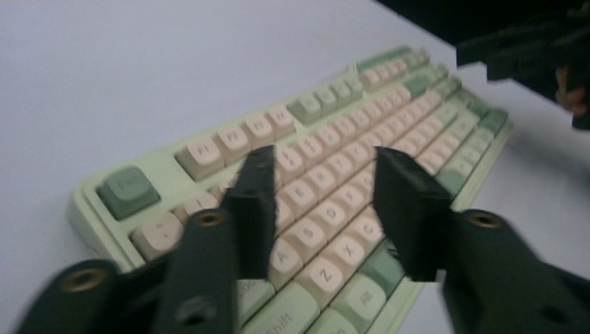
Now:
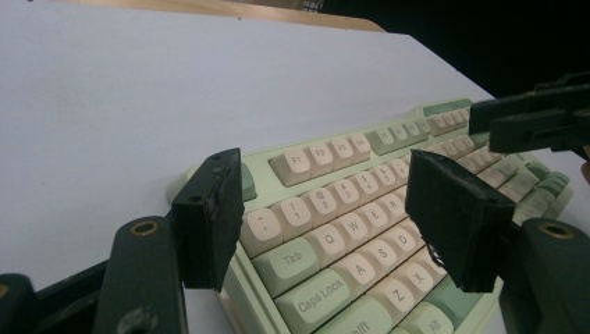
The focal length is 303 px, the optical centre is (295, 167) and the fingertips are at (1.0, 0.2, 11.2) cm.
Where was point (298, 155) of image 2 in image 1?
[205, 144]
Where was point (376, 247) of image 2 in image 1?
[301, 227]
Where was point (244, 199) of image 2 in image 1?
[138, 207]
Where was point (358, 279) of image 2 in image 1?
[280, 268]
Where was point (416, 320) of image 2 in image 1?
[346, 296]
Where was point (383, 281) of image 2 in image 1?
[310, 263]
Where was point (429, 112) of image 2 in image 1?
[363, 67]
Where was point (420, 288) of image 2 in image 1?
[350, 262]
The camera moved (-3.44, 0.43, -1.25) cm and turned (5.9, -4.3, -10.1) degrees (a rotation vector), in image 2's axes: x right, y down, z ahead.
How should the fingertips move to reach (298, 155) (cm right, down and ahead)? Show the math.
Match in image 1: (205, 144)
Lens distortion: small
Without the rotation = (205, 144) rotated by (-5.9, 4.3, 10.1) degrees = (232, 162)
Disparity in x = 232 - 298 = -66 px
Pixels from centre = 232 - 295 = -63 px
Depth = (focal length * move right - pixels from centre * move ahead) / disparity = (303 * (-3.44) - (-63) * (-1.25)) / (-66) = (-1042.32 - 78.75) / (-66) = -1121.07 / (-66) = 17.0 cm
Right of the camera = (x - centre x) * depth / focal length = (298 - 295) * 17.0 / 303 = 0.2 cm
Down from the camera = (y - centre y) * depth / focal length = (155 - 167) * 17.0 / 303 = -0.7 cm
From the fingertips = (right, down, depth) - fingertips = (0.2, -0.7, 17.0) - (1.0, 0.2, 11.2) = (-0.8, -0.9, 5.8) cm
Between the fingers? no
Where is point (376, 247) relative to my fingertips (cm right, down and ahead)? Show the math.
Match in image 1: (301, 227)
Lens distortion: small
Without the rotation = (301, 227) rotated by (-5.9, 4.3, 10.1) degrees = (310, 262)
Disparity in x = 310 - 376 = -66 px
Pixels from centre = 310 - 295 = 15 px
Depth = (focal length * move right - pixels from centre * move ahead) / disparity = (303 * (-3.44) - 15 * (-1.25)) / (-66) = (-1042.32 - (-18.75)) / (-66) = -1023.57 / (-66) = 15.5 cm
Right of the camera = (x - centre x) * depth / focal length = (376 - 295) * 15.5 / 303 = 4.1 cm
Down from the camera = (y - centre y) * depth / focal length = (247 - 167) * 15.5 / 303 = 4.1 cm
From the fingertips = (right, down, depth) - fingertips = (4.1, 4.1, 15.5) - (1.0, 0.2, 11.2) = (3.1, 3.9, 4.3) cm
Between the fingers? no
